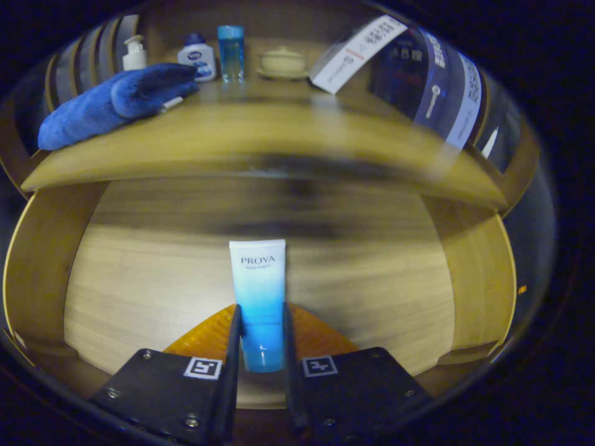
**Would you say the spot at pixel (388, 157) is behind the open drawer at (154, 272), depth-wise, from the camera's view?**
no

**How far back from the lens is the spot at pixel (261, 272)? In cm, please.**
14.1 cm

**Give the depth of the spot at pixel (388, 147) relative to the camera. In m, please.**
0.134 m

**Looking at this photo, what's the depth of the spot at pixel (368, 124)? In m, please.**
0.156 m

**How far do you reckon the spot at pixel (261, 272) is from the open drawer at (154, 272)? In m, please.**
0.112 m

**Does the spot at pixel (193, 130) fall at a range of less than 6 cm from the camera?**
no

